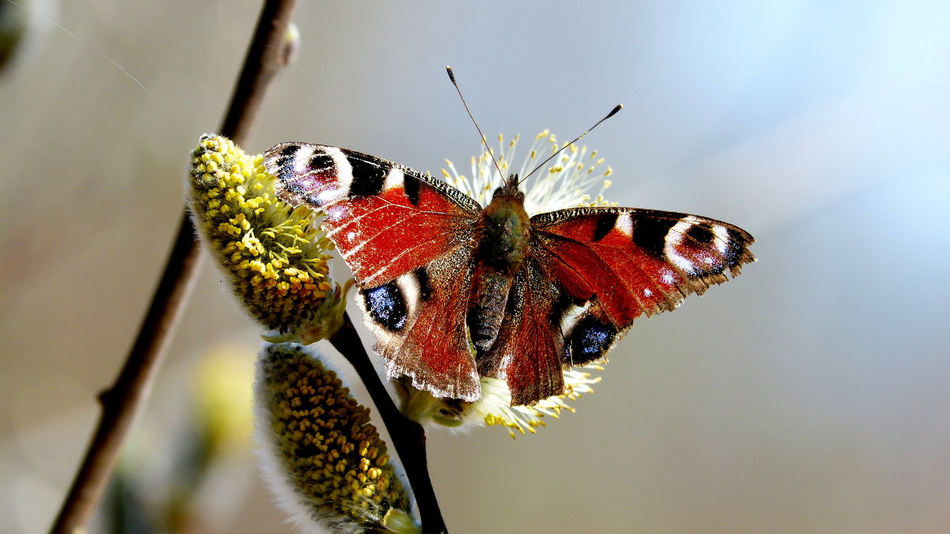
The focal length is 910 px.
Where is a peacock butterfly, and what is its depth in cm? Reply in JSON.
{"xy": [497, 270], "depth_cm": 10.5}
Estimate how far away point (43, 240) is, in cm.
12.0
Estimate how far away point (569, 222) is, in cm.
10.5
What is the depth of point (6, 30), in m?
0.10
